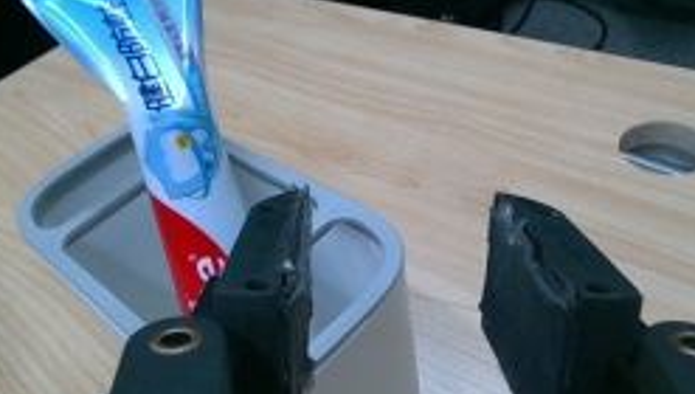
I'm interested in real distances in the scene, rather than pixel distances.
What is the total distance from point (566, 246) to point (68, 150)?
450 mm

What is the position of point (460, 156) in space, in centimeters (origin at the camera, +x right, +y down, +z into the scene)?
(7.0, -2.5, 38.1)

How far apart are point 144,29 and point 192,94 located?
26 millimetres

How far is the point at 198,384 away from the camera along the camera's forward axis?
2.53 inches

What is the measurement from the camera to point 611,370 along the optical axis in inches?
2.97

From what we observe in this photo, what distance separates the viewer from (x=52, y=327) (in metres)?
0.334

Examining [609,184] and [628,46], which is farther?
[628,46]

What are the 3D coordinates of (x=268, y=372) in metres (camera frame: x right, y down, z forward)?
(-0.010, 0.023, 0.077)

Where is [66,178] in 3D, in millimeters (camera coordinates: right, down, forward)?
(-112, -7, 243)

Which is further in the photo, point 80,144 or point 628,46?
point 628,46

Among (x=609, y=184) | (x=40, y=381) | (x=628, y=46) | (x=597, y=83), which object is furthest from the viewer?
(x=628, y=46)

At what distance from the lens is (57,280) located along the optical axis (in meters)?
0.361

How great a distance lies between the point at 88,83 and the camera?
0.535 metres

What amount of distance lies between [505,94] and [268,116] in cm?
16.8

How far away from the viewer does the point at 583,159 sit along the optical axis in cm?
36.1

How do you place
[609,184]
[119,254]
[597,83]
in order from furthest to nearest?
[597,83]
[609,184]
[119,254]

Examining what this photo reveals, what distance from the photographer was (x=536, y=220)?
0.311 feet

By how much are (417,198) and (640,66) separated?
192 millimetres

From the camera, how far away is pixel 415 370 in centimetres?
21.3

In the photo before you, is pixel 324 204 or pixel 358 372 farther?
pixel 324 204

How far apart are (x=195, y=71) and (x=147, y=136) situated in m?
0.028

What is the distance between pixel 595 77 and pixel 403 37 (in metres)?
0.155

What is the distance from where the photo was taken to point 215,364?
0.221 feet
